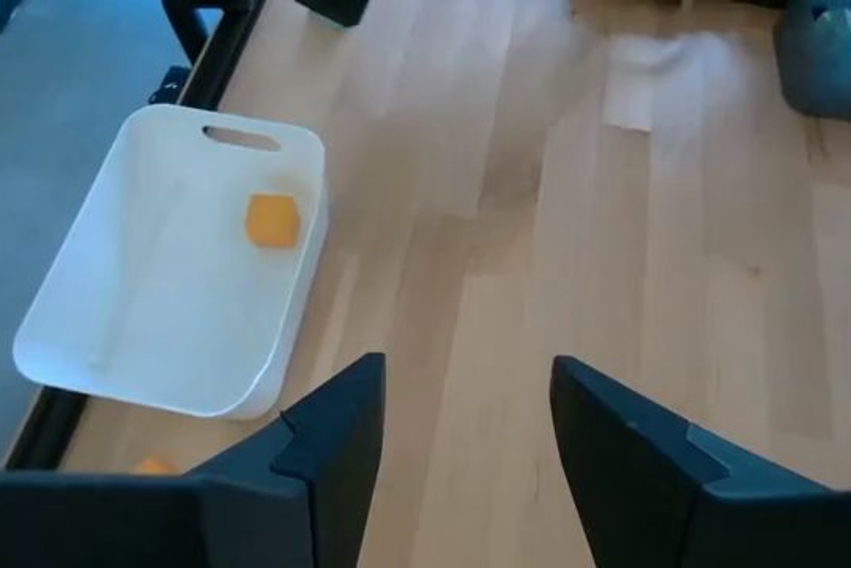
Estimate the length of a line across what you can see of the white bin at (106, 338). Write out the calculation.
Actual size ≈ 21.3 cm
Edges: (140, 404), (213, 113)
Apparent size = sqrt((213 - 140)^2 + (404 - 113)^2) = 300 px
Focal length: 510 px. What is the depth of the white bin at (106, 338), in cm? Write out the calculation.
Depth = focal length * actual size / apparent size = 510 * 21.3 / 300 = 36.2 cm
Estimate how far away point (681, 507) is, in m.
0.06
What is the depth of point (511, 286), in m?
0.40
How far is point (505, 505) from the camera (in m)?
0.34
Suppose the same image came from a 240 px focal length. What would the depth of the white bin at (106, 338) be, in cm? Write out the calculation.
Depth = focal length * actual size / apparent size = 240 * 21.3 / 300 = 17.0 cm
